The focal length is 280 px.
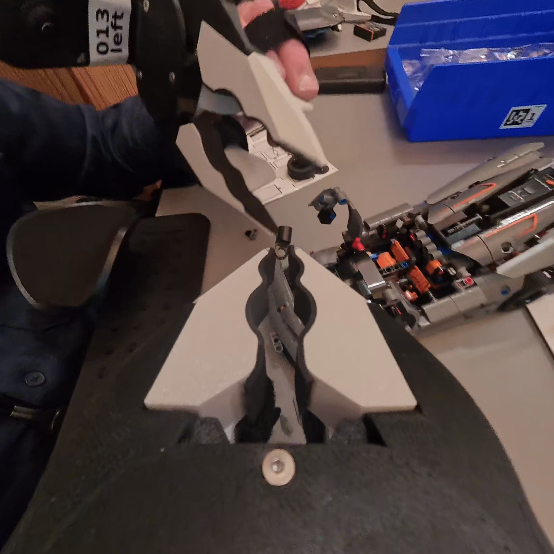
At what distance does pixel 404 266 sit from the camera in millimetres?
254

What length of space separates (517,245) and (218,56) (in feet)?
0.809

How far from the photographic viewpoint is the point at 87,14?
153 millimetres

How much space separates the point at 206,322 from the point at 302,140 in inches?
4.07

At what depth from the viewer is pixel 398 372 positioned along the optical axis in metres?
0.071

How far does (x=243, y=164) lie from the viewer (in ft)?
0.665

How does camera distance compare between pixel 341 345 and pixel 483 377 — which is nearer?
pixel 341 345

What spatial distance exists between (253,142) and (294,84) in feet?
0.988

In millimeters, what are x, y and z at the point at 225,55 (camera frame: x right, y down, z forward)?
(-27, -117, 145)

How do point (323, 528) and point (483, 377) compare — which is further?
point (483, 377)

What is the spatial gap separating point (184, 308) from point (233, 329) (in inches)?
0.75

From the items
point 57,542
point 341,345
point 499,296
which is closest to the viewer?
point 57,542

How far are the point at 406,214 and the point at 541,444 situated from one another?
0.696 feet

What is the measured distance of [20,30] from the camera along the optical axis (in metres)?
0.135

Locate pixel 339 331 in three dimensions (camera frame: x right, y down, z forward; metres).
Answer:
(0.019, 0.016, 0.083)

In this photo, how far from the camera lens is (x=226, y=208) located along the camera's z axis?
37.7cm

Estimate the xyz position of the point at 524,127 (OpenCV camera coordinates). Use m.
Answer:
(0.338, -0.204, 0.372)

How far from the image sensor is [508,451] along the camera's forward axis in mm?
204

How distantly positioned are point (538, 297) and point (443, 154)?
0.237m

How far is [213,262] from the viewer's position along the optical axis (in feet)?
1.087

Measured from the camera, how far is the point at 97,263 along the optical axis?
23.0cm

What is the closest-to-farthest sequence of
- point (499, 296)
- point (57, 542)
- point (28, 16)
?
point (57, 542) < point (28, 16) < point (499, 296)

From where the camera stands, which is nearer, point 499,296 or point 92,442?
point 92,442
